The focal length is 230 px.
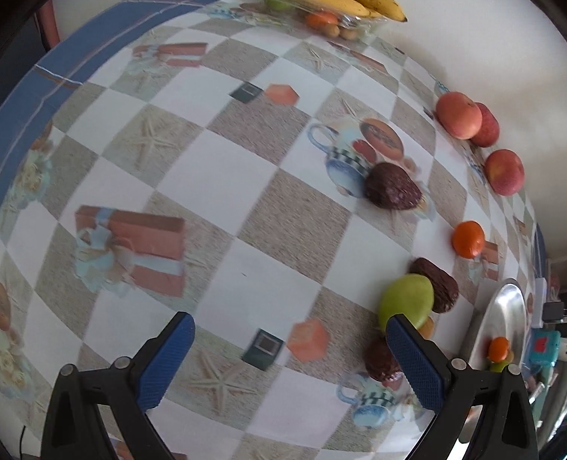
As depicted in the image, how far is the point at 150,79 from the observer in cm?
15.6

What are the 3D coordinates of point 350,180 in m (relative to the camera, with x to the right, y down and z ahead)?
(0.054, -0.040, 0.178)

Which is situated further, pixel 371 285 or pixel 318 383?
pixel 371 285

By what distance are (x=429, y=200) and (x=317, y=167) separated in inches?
4.83

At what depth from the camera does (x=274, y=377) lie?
128 millimetres

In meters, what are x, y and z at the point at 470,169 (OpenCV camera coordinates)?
(0.256, -0.089, 0.234)

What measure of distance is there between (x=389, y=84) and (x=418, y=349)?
0.296 m

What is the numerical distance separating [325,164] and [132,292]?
6.59 inches

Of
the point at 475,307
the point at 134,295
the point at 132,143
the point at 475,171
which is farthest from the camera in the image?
the point at 475,171

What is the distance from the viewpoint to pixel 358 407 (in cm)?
13.4

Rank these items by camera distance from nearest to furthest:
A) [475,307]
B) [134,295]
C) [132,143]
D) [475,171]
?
[134,295] → [132,143] → [475,307] → [475,171]

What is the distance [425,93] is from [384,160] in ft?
0.692

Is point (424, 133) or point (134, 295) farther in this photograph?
point (424, 133)

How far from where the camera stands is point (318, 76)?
199 millimetres

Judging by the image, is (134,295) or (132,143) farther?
(132,143)

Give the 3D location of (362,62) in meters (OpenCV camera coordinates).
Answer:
(0.101, -0.222, 0.231)

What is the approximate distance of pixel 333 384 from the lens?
0.445 ft

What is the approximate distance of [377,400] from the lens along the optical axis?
0.139 metres

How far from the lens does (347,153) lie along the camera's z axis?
18.2 centimetres

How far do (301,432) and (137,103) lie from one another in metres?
0.297

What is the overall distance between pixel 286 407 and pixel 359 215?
0.503ft

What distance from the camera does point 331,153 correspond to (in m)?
0.179

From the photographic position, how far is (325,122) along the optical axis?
18.5 centimetres
